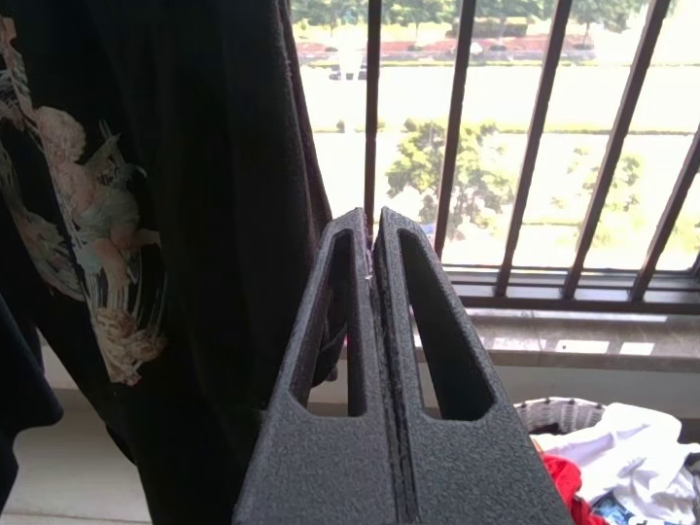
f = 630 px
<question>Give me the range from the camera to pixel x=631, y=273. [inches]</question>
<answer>48.2 inches</answer>
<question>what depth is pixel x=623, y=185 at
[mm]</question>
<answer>1076 millimeters</answer>
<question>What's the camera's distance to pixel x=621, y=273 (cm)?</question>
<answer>122.4 centimeters</answer>
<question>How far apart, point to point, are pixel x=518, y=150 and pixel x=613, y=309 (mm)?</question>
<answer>389 millimeters</answer>
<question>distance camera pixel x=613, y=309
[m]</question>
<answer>1.199 meters</answer>
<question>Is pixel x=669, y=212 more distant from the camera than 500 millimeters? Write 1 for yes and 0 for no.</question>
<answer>1</answer>
